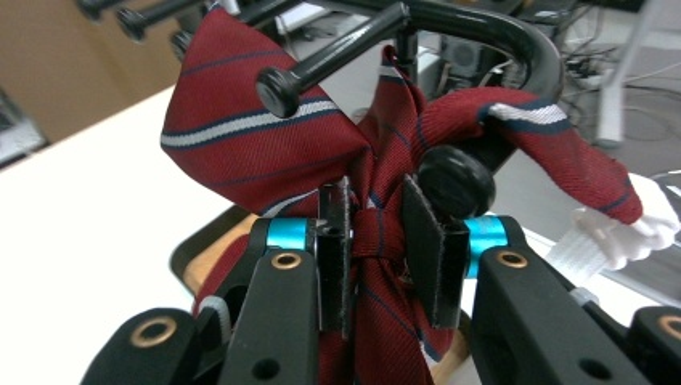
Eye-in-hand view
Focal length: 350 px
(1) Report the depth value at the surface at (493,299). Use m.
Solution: 0.06 m
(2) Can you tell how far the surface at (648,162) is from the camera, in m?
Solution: 1.20 m
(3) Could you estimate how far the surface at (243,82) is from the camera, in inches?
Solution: 4 in
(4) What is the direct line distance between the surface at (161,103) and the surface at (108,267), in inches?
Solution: 11 in
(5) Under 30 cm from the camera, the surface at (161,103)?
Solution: No
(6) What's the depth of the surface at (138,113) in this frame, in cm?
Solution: 47 cm
